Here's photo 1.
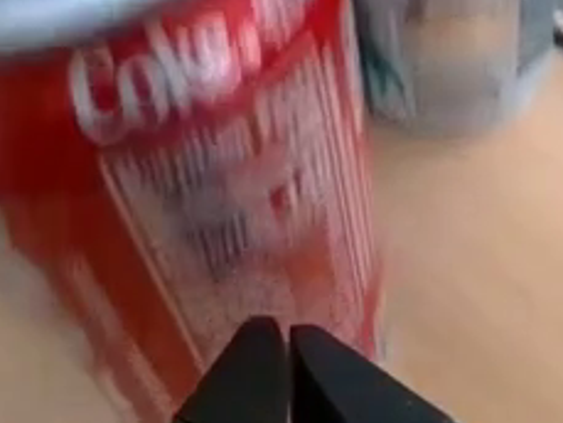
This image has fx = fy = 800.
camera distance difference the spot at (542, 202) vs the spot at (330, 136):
10.2 centimeters
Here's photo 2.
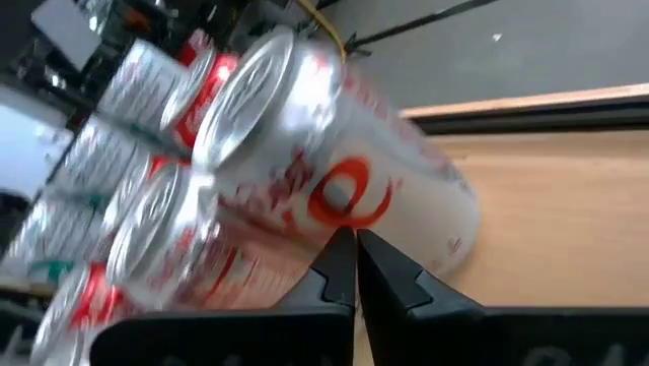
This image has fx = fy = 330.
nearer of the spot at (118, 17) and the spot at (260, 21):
the spot at (118, 17)
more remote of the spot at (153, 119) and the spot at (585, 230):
the spot at (585, 230)
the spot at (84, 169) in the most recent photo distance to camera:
19.9 centimeters
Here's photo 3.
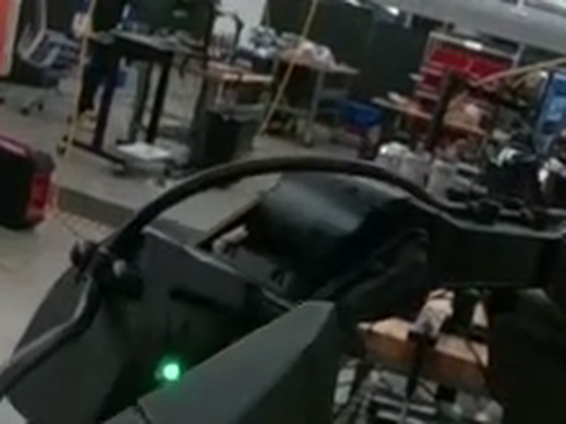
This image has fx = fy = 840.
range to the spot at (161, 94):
600.7 centimeters
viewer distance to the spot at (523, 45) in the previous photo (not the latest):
134.8 centimeters
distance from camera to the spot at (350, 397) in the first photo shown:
8.0 centimeters
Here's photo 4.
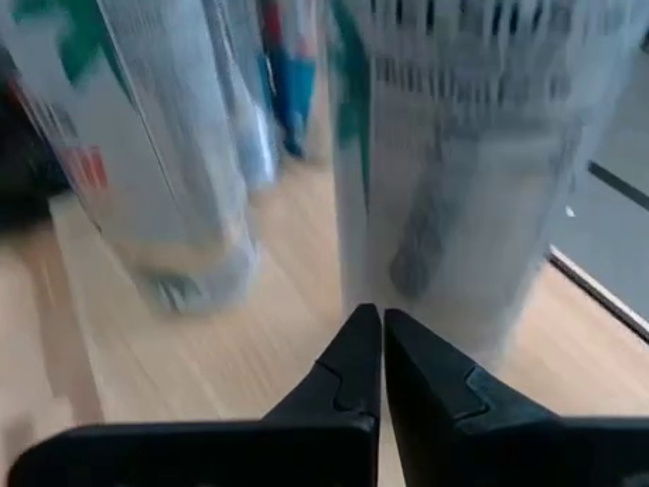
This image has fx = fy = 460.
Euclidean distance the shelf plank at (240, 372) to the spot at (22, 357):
27.5 centimeters
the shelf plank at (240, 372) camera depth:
18.3 centimeters
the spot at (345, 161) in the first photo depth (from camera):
11.4 centimeters
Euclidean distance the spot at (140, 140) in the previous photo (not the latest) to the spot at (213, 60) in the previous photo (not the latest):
75.5 centimeters
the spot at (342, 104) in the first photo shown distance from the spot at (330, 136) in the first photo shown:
0.5 centimeters
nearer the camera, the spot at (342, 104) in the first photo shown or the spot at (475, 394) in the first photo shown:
the spot at (342, 104) in the first photo shown
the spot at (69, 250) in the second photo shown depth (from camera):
19.7 centimeters
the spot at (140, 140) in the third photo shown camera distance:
614.3 centimeters
